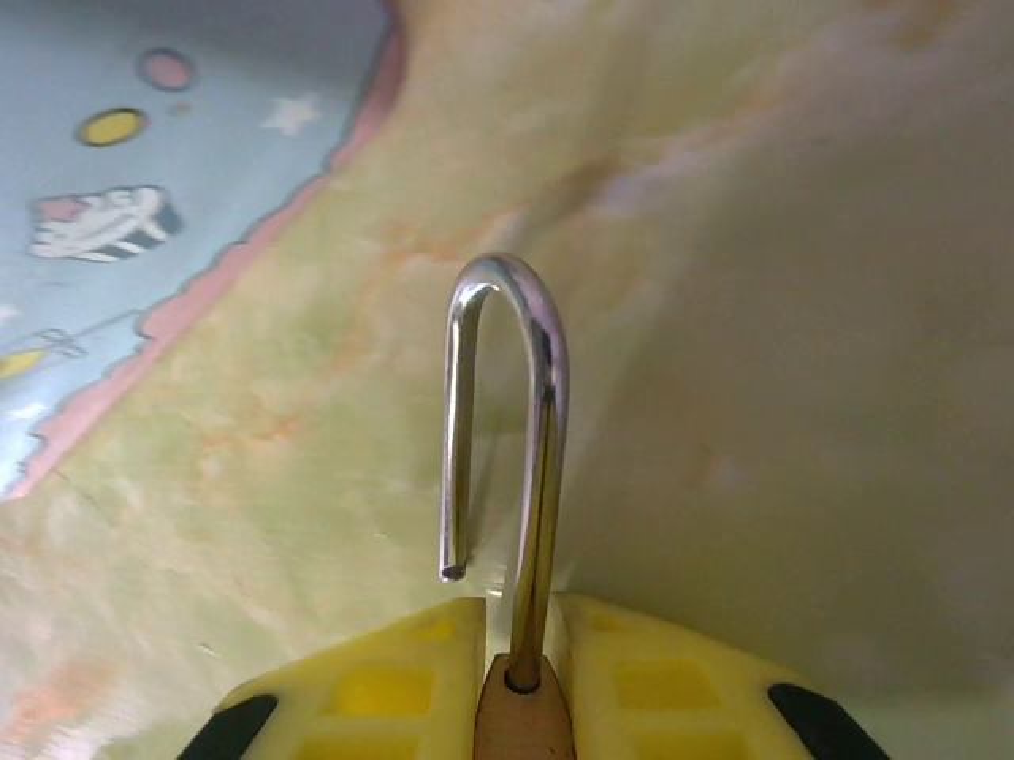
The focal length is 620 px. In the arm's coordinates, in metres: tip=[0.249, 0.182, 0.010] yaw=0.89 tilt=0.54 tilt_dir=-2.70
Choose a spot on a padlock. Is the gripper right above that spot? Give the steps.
Padlock: at (539, 507)
Spot straight below the gripper: (528, 616)
Offset right in the image ≈ 0.010 m
Offset up in the image ≈ 0.026 m
Image right, in the arm's axes = (cos(yaw), sin(yaw)) = (cos(0.89), sin(0.89)) = (0.629, 0.777)
Image up, in the arm's axes = (-sin(yaw), cos(yaw)) = (-0.777, 0.629)
Move = offset right · image right + offset up · image up = 0.010 · (0.629, 0.777) + 0.026 · (-0.777, 0.629) = (-0.014, 0.024) m
Goal = tip + move = (0.249, 0.182) + (-0.014, 0.024) = (0.235, 0.206) m
Distance to move = √((-0.014)² + 0.024²) = 0.028 m
Lined up (within 0.02 m)? 0.028 ≥ 0.02, so no
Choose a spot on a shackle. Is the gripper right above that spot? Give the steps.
Shackle: at (507, 274)
Spot straight below the gripper: (528, 616)
Offset right in the image ≈ 0.004 m
Offset up in the image ≈ 0.052 m
Image right, in the arm's axes = (cos(yaw), sin(yaw)) = (cos(0.89), sin(0.89)) = (0.629, 0.777)
Image up, in the arm's axes = (-sin(yaw), cos(yaw)) = (-0.777, 0.629)
Move = offset right · image right + offset up · image up = 0.004 · (0.629, 0.777) + 0.052 · (-0.777, 0.629) = (-0.038, 0.036) m
Goal = tip + move = (0.249, 0.182) + (-0.038, 0.036) = (0.211, 0.218) m
Distance to move = √((-0.038)² + 0.036²) = 0.052 m
Lined up (within 0.02 m)? 0.052 ≥ 0.02, so no
